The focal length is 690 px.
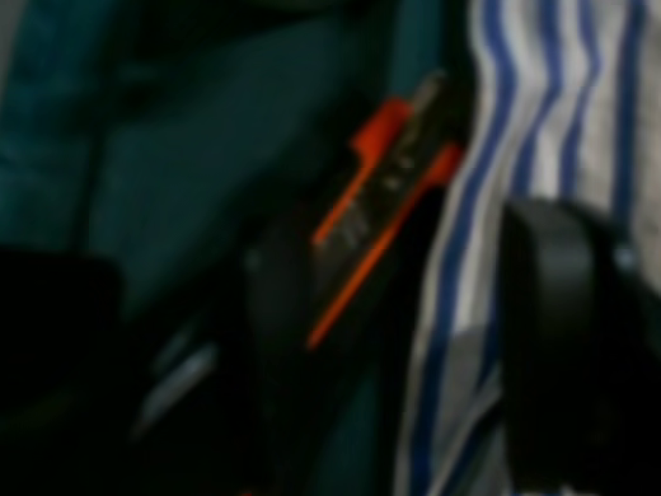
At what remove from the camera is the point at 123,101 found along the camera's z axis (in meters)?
0.213

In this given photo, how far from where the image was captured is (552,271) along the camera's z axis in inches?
3.35

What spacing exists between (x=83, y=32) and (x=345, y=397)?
13.0 centimetres

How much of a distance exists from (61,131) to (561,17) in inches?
5.71

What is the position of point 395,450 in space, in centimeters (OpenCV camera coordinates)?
(1.9, 5.7, 19.0)

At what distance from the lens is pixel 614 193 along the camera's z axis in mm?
187

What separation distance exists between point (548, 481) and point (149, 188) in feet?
0.494

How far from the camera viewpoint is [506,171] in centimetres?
18.5

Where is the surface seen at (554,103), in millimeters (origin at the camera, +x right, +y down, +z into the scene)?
(62, -39, 187)

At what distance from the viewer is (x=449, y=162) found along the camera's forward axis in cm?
19.0

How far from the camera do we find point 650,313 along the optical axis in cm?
7.9

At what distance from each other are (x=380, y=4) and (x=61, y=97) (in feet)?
0.314

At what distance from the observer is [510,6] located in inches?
7.35

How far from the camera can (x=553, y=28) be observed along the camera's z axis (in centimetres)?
18.9

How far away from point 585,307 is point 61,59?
0.598ft

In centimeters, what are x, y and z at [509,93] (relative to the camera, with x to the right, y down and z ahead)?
(4.8, -4.1, 18.2)

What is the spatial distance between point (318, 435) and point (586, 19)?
140 mm

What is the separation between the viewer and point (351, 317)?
0.607 ft
